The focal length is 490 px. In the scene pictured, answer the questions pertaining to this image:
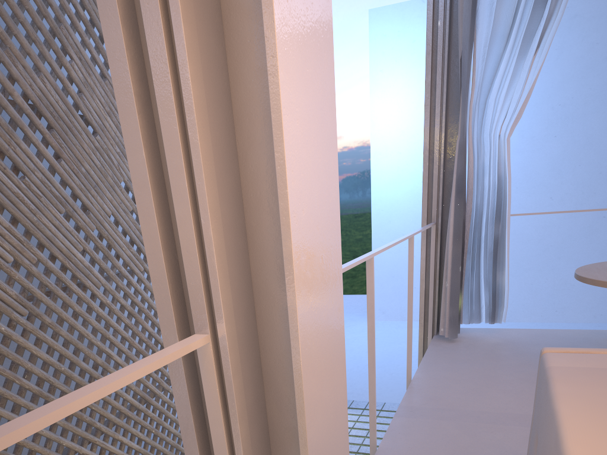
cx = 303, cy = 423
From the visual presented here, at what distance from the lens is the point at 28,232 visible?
2.15 m

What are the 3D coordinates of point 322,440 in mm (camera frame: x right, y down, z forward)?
(22, 19, 558)

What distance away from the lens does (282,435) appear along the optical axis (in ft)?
1.98

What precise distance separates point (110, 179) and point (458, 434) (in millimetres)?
2320

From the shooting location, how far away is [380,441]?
437 centimetres

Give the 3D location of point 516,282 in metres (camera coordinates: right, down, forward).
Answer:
(3.34, -2.21, 7.65)

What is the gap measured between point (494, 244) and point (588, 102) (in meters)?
6.42

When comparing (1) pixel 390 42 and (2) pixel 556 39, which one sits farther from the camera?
(1) pixel 390 42

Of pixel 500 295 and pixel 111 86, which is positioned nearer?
pixel 500 295

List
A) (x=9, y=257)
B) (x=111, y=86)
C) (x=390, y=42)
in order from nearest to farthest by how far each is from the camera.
(x=9, y=257) < (x=111, y=86) < (x=390, y=42)

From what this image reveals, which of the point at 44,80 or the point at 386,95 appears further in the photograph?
the point at 386,95

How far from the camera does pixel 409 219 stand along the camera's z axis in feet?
25.7

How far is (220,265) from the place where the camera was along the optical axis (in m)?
0.47

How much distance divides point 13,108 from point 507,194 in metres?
2.04

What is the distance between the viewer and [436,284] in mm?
2165

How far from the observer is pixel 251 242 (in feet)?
1.69

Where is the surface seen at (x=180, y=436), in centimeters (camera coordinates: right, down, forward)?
(-86, 9, 340)

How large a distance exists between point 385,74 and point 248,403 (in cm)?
842

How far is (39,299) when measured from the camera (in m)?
2.17

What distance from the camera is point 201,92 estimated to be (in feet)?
1.37

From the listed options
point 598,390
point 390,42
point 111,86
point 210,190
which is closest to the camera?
point 210,190

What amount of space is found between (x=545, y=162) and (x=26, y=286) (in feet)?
24.1

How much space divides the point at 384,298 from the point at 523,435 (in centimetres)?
757
